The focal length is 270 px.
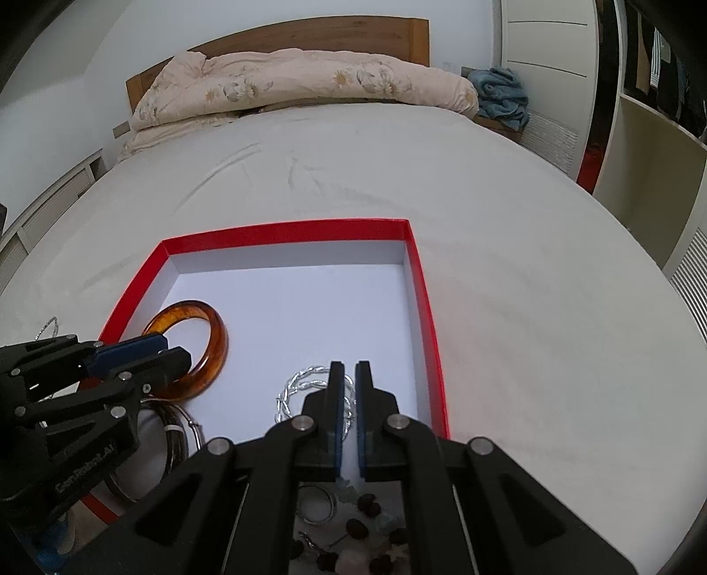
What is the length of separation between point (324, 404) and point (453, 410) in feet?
0.247

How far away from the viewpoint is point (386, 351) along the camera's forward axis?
0.148 metres

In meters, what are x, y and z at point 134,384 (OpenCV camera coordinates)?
(-0.096, 0.039, 0.089)

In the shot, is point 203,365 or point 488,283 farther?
point 488,283

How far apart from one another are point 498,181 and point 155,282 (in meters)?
0.431

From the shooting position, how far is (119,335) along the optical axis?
0.138 m

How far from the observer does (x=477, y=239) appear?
0.745ft

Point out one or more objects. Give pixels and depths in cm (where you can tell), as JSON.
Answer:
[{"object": "folded floral duvet", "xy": [301, 84], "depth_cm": 80.5}, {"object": "amber bangle", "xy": [217, 341]}, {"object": "ring", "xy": [331, 507]}, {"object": "white floor", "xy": [515, 295], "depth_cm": 17.9}]

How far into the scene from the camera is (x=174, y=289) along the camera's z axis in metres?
0.195

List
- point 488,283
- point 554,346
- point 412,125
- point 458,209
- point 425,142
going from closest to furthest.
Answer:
point 554,346, point 488,283, point 458,209, point 425,142, point 412,125

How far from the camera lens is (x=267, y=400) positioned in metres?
0.133

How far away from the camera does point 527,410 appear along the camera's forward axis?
0.120m

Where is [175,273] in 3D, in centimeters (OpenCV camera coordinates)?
(-15.2, -2.1, 20.1)

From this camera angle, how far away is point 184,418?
0.121 m

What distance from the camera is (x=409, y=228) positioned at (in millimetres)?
161

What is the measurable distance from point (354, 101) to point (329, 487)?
118.4 centimetres

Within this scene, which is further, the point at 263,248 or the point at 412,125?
the point at 412,125

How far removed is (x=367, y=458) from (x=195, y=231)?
0.956 ft
